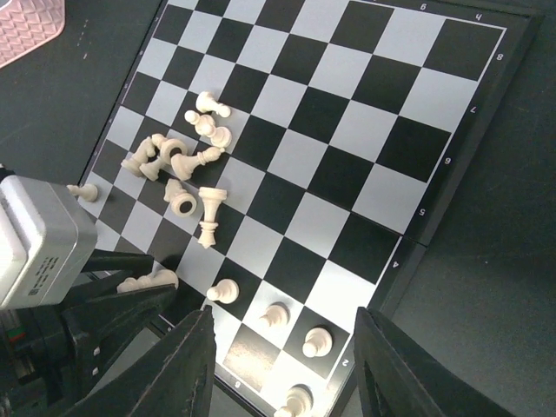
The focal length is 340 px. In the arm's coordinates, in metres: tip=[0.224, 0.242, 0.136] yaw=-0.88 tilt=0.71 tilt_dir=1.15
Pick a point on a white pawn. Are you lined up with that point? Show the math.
White pawn: at (224, 293)
Where the gripper would land if it went straight down: (352, 297)
Error right in the picture ≈ -0.080 m
Error up in the picture ≈ 0.001 m
Picture right, in the arm's axes = (cos(yaw), sin(yaw)) = (cos(-0.88), sin(-0.88)) = (0.637, -0.771)
Picture up, in the arm's axes = (-sin(yaw), cos(yaw)) = (0.771, 0.637)
Move = error right × picture right + error up × picture up = -0.080 × (0.637, -0.771) + 0.001 × (0.771, 0.637) = (-0.050, 0.062) m
Target = tip + move = (0.224, 0.242) + (-0.050, 0.062) = (0.174, 0.304) m
Length of the move = √((-0.050)² + 0.062²) = 0.080 m
Lined up (within 0.02 m)? 0.080 ≥ 0.02, so no
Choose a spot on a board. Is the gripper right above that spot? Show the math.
Board: at (363, 102)
Where the gripper would land if it went straight down: (352, 297)
Error right in the picture ≈ 0.012 m
Error up in the picture ≈ 0.118 m
Picture right, in the arm's axes = (cos(yaw), sin(yaw)) = (cos(-0.88), sin(-0.88)) = (0.637, -0.771)
Picture up, in the arm's axes = (-sin(yaw), cos(yaw)) = (0.771, 0.637)
Move = error right × picture right + error up × picture up = 0.012 × (0.637, -0.771) + 0.118 × (0.771, 0.637) = (0.099, 0.066) m
Target = tip + move = (0.224, 0.242) + (0.099, 0.066) = (0.323, 0.308) m
Length of the move = √(0.099² + 0.066²) = 0.119 m
Lined up (within 0.02 m)? 0.119 ≥ 0.02, so no
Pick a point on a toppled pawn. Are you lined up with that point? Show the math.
Toppled pawn: at (145, 151)
Where the gripper would land if it went straight down: (352, 297)
Error right in the picture ≈ -0.153 m
Error up in the picture ≈ 0.107 m
Picture right, in the arm's axes = (cos(yaw), sin(yaw)) = (cos(-0.88), sin(-0.88)) = (0.637, -0.771)
Picture up, in the arm's axes = (-sin(yaw), cos(yaw)) = (0.771, 0.637)
Move = error right × picture right + error up × picture up = -0.153 × (0.637, -0.771) + 0.107 × (0.771, 0.637) = (-0.015, 0.186) m
Target = tip + move = (0.224, 0.242) + (-0.015, 0.186) = (0.209, 0.428) m
Length of the move = √((-0.015)² + 0.186²) = 0.187 m
Lined up (within 0.02 m)? 0.187 ≥ 0.02, so no
